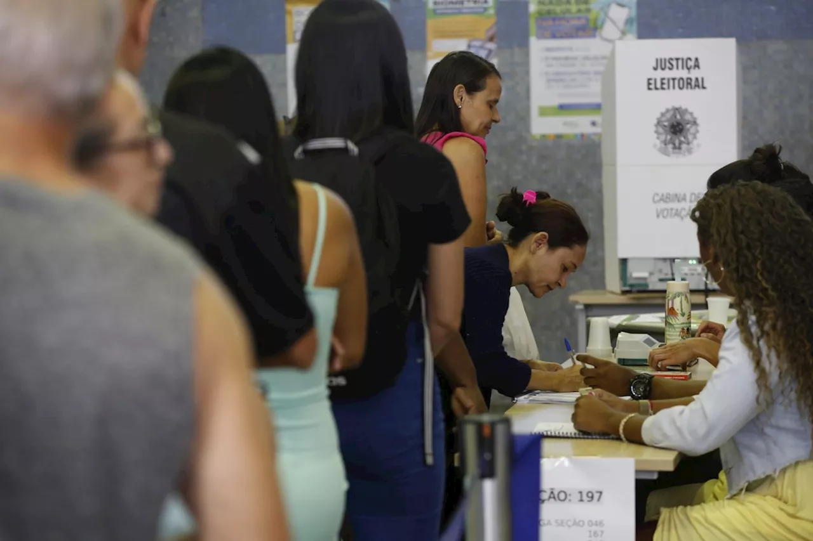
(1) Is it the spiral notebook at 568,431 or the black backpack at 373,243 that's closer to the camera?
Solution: The black backpack.
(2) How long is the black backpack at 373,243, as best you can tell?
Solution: Approximately 0.49 m.
